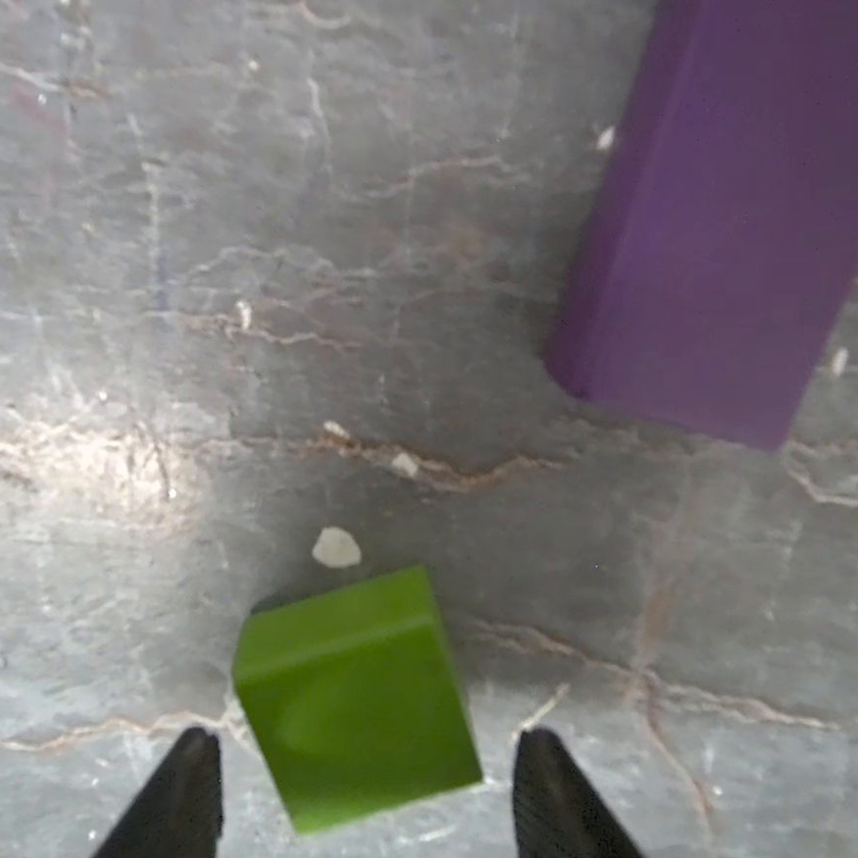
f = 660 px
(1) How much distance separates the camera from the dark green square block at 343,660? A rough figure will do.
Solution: Roughly 9 cm from the viewpoint.
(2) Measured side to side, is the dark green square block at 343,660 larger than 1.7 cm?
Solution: Yes
